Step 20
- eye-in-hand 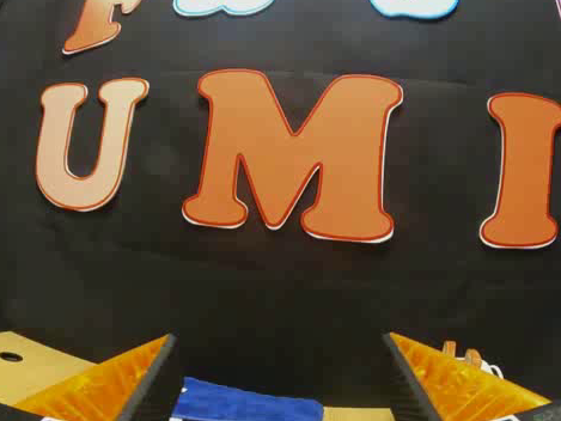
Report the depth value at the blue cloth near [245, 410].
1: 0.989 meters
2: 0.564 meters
2: 0.564 meters
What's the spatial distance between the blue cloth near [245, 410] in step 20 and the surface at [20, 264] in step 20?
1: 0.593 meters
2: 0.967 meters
1: 0.593 meters
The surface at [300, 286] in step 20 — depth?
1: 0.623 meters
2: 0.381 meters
1: 0.623 meters
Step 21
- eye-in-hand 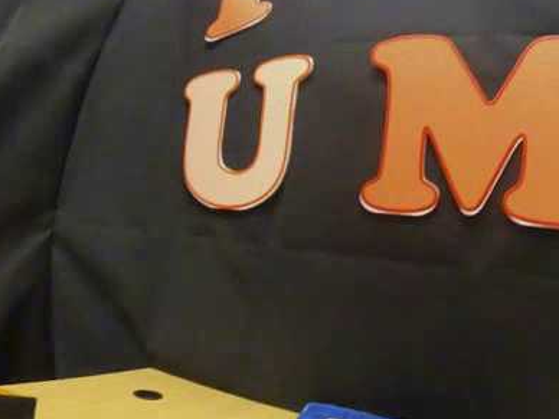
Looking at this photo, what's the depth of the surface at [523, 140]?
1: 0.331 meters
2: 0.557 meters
2: 0.557 meters
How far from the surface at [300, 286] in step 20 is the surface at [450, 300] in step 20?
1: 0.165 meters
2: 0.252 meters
2: 0.252 meters
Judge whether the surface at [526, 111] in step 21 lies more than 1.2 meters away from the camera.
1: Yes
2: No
2: No
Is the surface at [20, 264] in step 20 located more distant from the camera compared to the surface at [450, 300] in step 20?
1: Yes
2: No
1: Yes
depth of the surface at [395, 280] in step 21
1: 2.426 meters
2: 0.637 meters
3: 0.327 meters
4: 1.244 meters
2: 0.637 meters
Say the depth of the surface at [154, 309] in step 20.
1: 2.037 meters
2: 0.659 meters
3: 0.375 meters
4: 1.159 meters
2: 0.659 meters
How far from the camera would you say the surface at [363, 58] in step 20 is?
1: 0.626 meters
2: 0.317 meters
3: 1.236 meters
1: 0.626 meters
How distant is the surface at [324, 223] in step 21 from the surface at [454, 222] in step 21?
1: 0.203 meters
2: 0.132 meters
1: 0.203 meters
